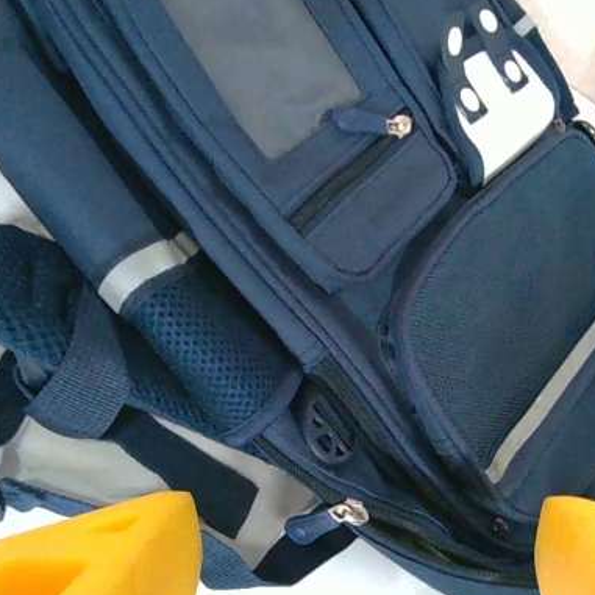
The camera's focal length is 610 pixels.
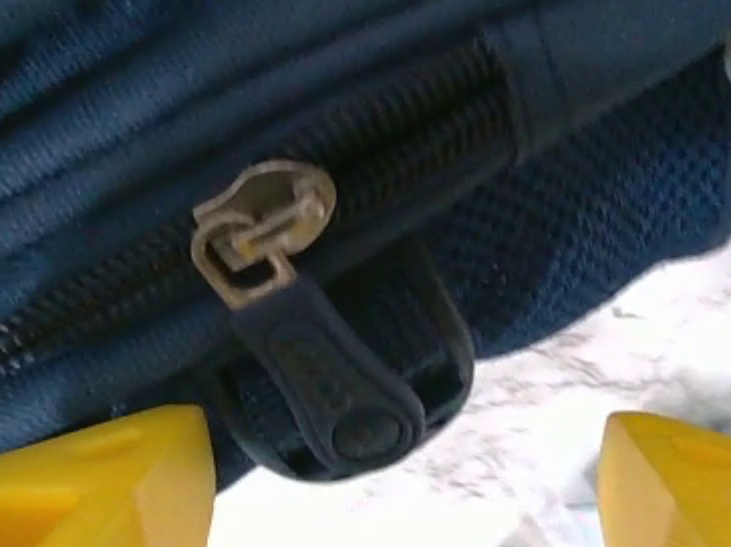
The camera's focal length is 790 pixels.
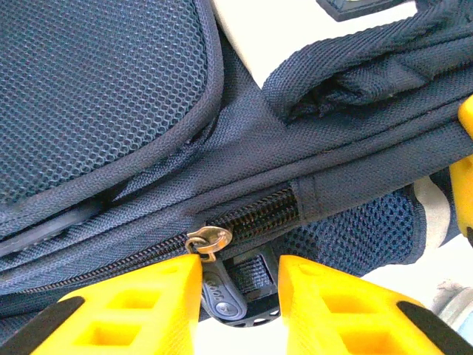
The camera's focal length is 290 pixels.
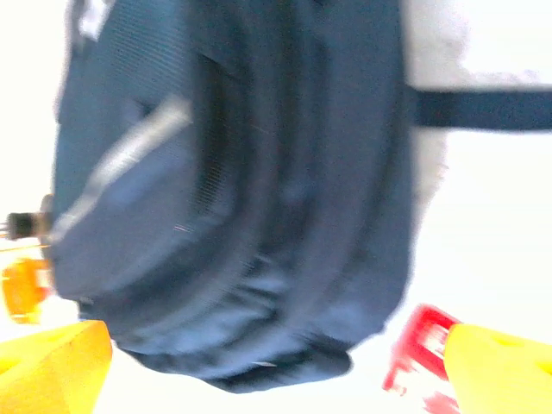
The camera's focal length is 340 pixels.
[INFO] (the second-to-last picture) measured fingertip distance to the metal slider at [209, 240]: 1.7 centimeters
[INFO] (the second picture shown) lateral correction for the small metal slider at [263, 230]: 1.5 centimeters left
